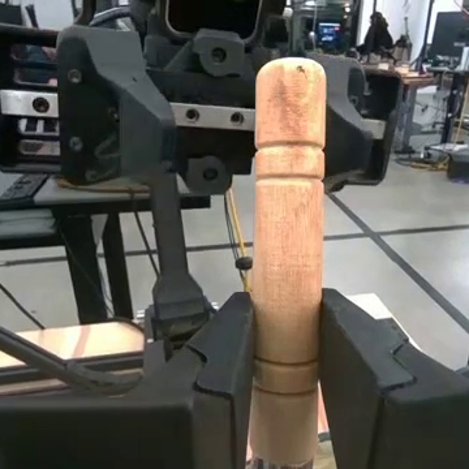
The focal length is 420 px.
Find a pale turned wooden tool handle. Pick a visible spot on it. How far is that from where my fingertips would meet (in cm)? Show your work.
Where the fingertips would meet: at (282, 308), depth ≈ 10.9 cm
Pale turned wooden tool handle: at (292, 77), depth ≈ 9.4 cm
Forward = object depth - fingertip depth = 9.4 - 10.9 = -1.5 cm
Right of the fingertips ≈ 0.1 cm
Down from the fingertips ≈ -5.4 cm
Straight-line distance = √(forward² + right² + down²) = √((-1.5)² + 0.1² + (-5.4)²) = 5.6 cm
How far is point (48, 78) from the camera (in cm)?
17.8
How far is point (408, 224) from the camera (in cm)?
329.0
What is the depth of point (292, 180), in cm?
9.7
